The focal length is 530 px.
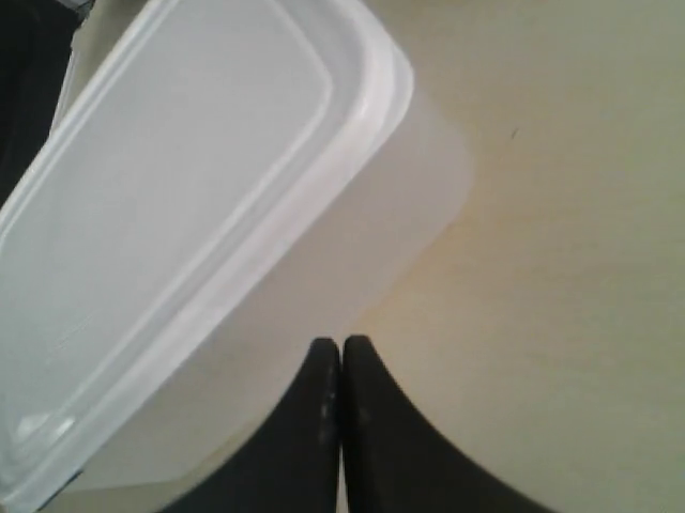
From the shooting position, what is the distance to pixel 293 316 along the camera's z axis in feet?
0.649

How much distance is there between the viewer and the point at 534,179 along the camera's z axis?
157mm

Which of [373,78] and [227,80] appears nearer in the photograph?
[373,78]

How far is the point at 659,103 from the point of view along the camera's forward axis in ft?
0.465

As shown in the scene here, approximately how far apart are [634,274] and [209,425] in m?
0.156

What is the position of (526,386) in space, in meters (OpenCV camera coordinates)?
(0.049, 0.040, 0.140)

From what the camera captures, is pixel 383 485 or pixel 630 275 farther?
pixel 630 275

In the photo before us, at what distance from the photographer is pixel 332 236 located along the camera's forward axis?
201 millimetres

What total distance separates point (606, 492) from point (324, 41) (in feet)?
0.425

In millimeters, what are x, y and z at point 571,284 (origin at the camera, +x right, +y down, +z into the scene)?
(61, 14, 141)

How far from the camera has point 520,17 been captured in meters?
0.180

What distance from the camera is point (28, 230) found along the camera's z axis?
0.680ft

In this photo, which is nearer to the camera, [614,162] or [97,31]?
[614,162]

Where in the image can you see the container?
(204, 223)

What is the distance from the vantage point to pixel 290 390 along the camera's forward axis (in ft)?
0.300

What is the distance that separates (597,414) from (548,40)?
11.4 cm

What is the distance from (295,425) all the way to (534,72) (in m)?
0.138

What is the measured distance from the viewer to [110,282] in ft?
0.532
